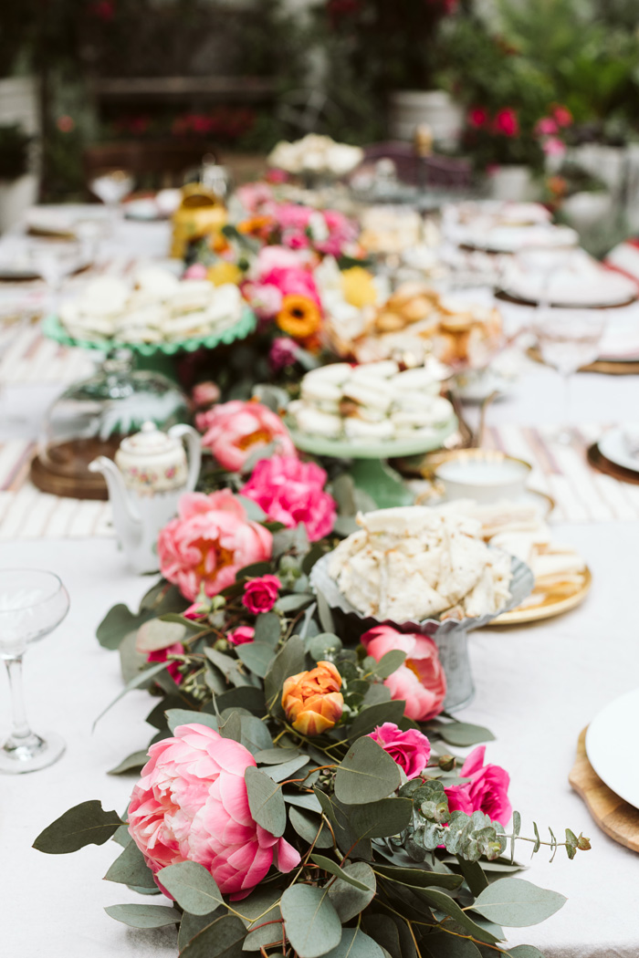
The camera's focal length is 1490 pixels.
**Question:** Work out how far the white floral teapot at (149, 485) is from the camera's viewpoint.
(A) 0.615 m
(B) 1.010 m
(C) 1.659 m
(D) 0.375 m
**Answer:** C

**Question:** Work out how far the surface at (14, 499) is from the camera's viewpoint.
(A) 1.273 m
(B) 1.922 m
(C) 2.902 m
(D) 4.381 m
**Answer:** B

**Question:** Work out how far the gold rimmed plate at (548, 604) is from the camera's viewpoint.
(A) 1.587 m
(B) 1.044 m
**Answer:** A

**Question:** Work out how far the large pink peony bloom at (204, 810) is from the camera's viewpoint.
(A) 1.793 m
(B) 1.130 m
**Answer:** B

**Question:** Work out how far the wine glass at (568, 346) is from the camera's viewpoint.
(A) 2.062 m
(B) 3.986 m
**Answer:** A

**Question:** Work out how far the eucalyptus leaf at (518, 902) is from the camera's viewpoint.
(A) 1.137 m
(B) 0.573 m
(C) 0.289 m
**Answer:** A

